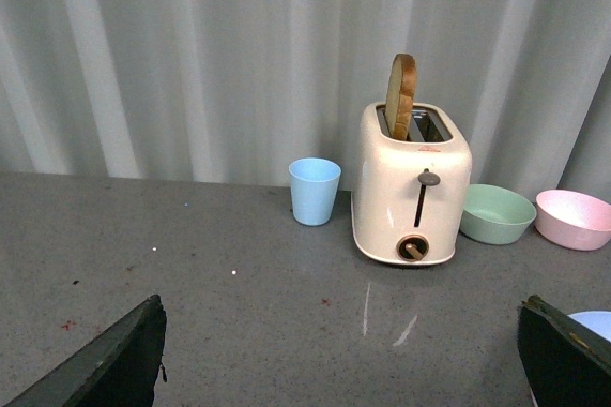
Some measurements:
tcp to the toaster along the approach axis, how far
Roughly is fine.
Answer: 379 mm.
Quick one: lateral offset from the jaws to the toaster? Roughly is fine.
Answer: Right by 122 mm.
